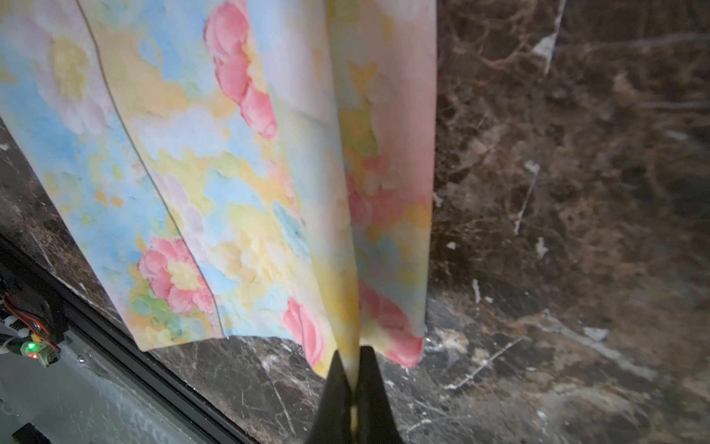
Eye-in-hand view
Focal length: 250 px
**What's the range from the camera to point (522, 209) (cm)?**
Roughly 8.6 centimetres

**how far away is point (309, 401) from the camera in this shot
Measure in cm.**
Roughly 16.3 centimetres

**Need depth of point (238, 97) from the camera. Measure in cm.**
Roughly 9.9 centimetres

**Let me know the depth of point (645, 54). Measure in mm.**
Roughly 65 millimetres

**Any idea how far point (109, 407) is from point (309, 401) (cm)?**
Roughly 30.3 centimetres

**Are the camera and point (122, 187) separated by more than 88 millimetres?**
Yes

